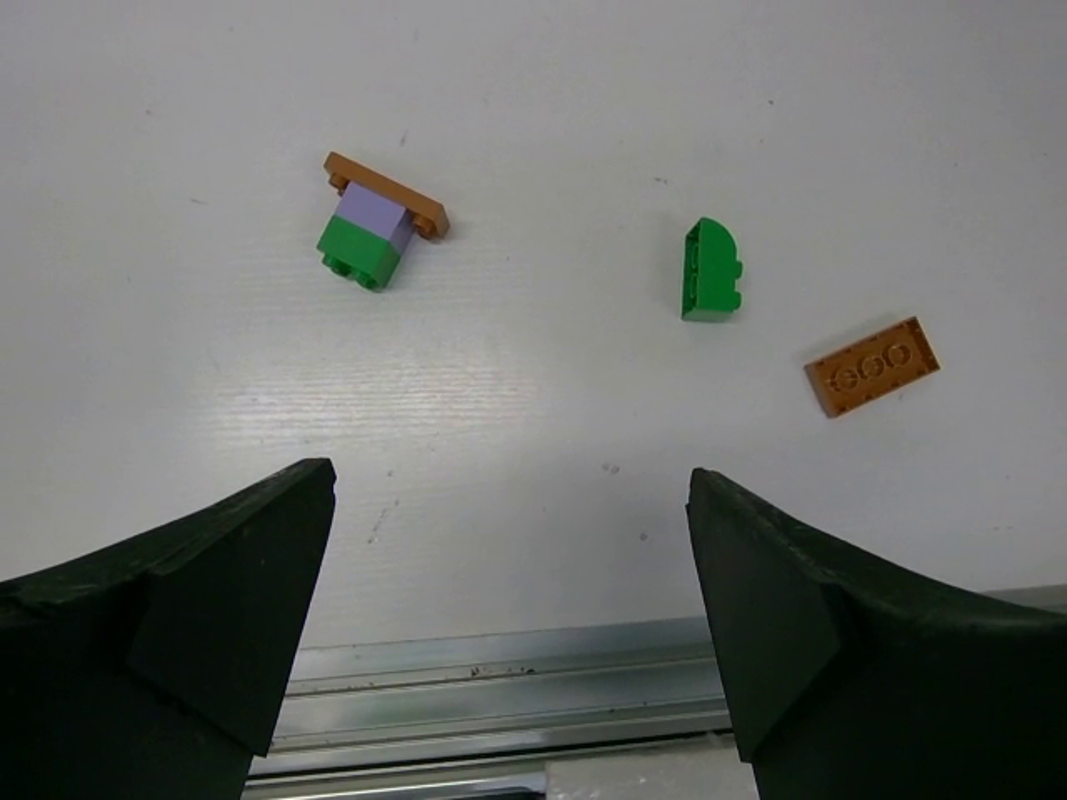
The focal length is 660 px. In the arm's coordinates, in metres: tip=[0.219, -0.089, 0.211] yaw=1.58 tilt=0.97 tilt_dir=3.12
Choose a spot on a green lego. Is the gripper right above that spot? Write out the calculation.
Green lego: pixel (712, 267)
Spot straight below the gripper: (507, 468)
Offset right in the image ≈ 0.101 m
Offset up in the image ≈ 0.102 m
Image right, in the arm's axes = (cos(yaw), sin(yaw)) = (cos(1.58), sin(1.58)) = (-0.009, 1.000)
Image up, in the arm's axes = (-sin(yaw), cos(yaw)) = (-1.000, -0.009)
Move = offset right * image right + offset up * image up = 0.101 * (-0.009, 1.000) + 0.102 * (-1.000, -0.009) = (-0.103, 0.100) m
Goal = tip + move = (0.219, -0.089) + (-0.103, 0.100) = (0.116, 0.011) m
Distance to move = sqrt((-0.103)^2 + 0.100^2) = 0.144 m
Lined up (within 0.02 m)? 0.144 >= 0.02, so no
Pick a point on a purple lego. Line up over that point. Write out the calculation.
Purple lego: pixel (360, 207)
Spot straight below the gripper: (507, 468)
Offset right in the image ≈ -0.074 m
Offset up in the image ≈ 0.129 m
Image right, in the arm's axes = (cos(yaw), sin(yaw)) = (cos(1.58), sin(1.58)) = (-0.009, 1.000)
Image up, in the arm's axes = (-sin(yaw), cos(yaw)) = (-1.000, -0.009)
Move = offset right * image right + offset up * image up = -0.074 * (-0.009, 1.000) + 0.129 * (-1.000, -0.009) = (-0.128, -0.075) m
Goal = tip + move = (0.219, -0.089) + (-0.128, -0.075) = (0.091, -0.164) m
Distance to move = sqrt((-0.128)^2 + (-0.075)^2) = 0.148 m
Lined up before the move (within 0.02 m)? 0.148 >= 0.02, so no
